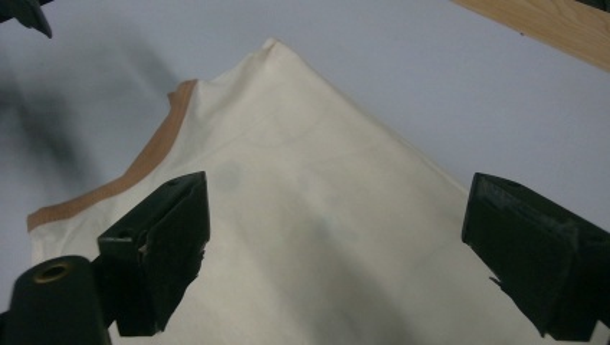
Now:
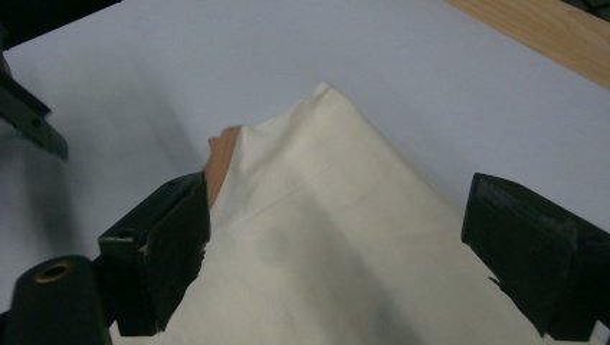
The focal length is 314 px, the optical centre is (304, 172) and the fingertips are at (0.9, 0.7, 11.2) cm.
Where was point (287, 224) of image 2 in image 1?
[240, 158]
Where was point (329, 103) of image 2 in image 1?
[277, 56]
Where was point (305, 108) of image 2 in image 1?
[255, 61]
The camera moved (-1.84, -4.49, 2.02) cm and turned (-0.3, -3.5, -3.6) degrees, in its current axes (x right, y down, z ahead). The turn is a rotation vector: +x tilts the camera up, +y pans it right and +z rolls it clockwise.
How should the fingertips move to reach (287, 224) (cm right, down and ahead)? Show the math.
Match in image 1: (240, 158)
Lens distortion: small
Corrected for the turn = (240, 158) rotated by (0.3, 3.5, 3.6) degrees = (261, 153)
Disparity in y = 153 - 224 = -71 px
Pixels from centre = 153 - 172 = -19 px
Depth = (focal length * move down - pixels from centre * move ahead) / disparity = (314 * (-4.49) - (-19) * 2.02) / (-71) = (-1409.86 - (-38.38)) / (-71) = -1371.48 / (-71) = 19.3 cm
Right of the camera = (x - centre x) * depth / focal length = (287 - 304) * 19.3 / 314 = -1.0 cm
Down from the camera = (y - centre y) * depth / focal length = (224 - 172) * 19.3 / 314 = 3.2 cm
Offset = (right, down, depth) - fingertips = (-1.0, 3.2, 19.3) - (0.9, 0.7, 11.2) = (-1.9, 2.5, 8.1) cm
Between the fingers? no
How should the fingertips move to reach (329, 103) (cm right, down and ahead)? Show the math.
Match in image 1: (277, 56)
Lens distortion: small
Corrected for the turn = (277, 56) rotated by (0.3, 3.5, 3.6) degrees = (304, 54)
Disparity in y = 54 - 103 = -49 px
Pixels from centre = 54 - 172 = -118 px
Depth = (focal length * move down - pixels from centre * move ahead) / disparity = (314 * (-4.49) - (-118) * 2.02) / (-49) = (-1409.86 - (-238.36)) / (-49) = -1171.5 / (-49) = 23.9 cm
Right of the camera = (x - centre x) * depth / focal length = (329 - 304) * 23.9 / 314 = 1.9 cm
Down from the camera = (y - centre y) * depth / focal length = (103 - 172) * 23.9 / 314 = -5.3 cm
Offset = (right, down, depth) - fingertips = (1.9, -5.3, 23.9) - (0.9, 0.7, 11.2) = (1.0, -6.0, 12.7) cm
Between the fingers? no
